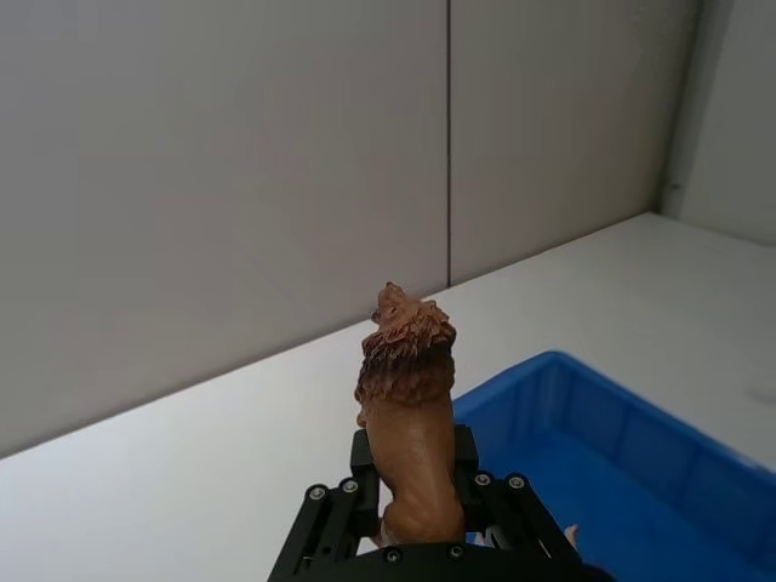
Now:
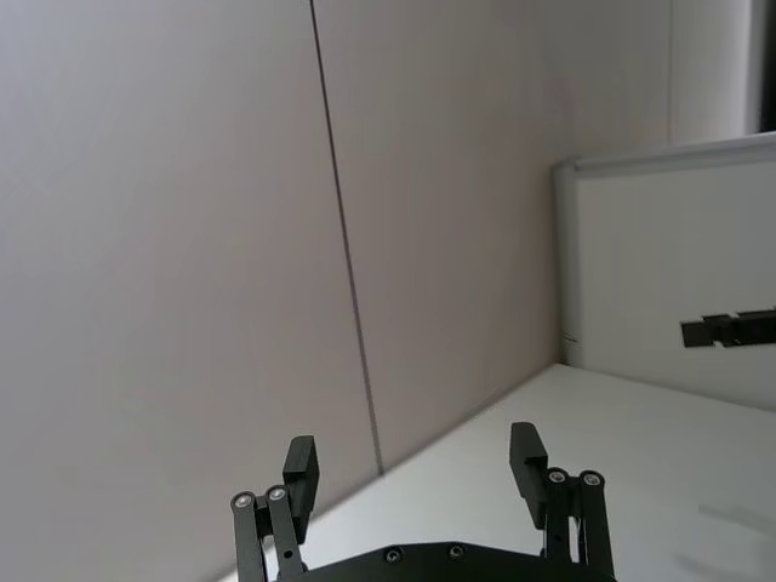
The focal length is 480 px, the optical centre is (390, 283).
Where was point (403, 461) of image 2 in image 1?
[471, 280]
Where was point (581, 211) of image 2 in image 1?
[729, 29]
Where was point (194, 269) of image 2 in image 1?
[282, 31]
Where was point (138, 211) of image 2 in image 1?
out of view
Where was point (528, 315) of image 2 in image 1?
[628, 154]
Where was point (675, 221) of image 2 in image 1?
out of view
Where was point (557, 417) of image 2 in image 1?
[638, 262]
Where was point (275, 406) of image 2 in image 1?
[354, 199]
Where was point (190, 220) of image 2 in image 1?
out of view
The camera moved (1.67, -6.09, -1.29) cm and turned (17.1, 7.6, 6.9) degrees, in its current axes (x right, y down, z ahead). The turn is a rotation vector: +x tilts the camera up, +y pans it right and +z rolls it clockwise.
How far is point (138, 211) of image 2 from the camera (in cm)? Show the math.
In image 1: out of view, so can't triangulate
Depth ≈ 40.8 cm
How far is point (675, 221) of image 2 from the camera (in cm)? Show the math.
In image 1: out of view, so can't triangulate
Depth ≈ 68.4 cm
